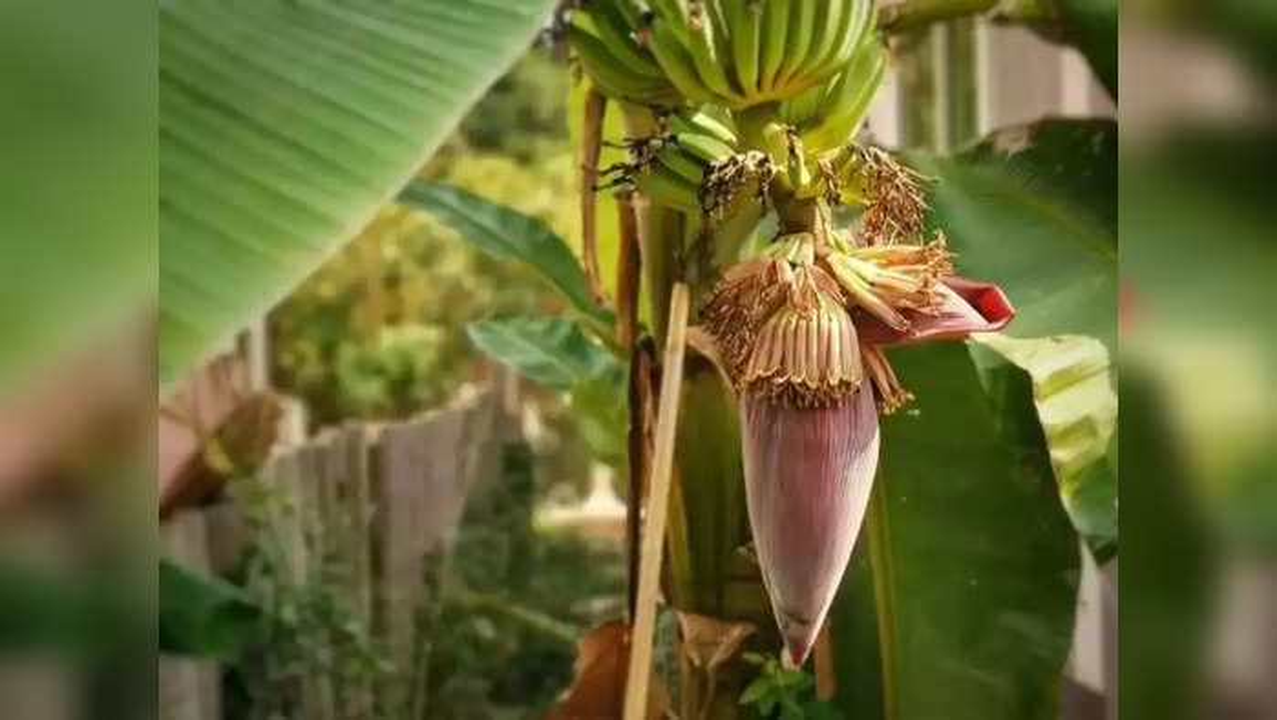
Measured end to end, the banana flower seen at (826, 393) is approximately 1.0 ft.
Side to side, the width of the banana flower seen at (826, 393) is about 0.4 ft.
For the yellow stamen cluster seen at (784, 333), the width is 0.3 ft.
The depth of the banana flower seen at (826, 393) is 4.7 ft.
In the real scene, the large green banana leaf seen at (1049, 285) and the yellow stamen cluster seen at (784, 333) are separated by 1.2 ft, point to point.
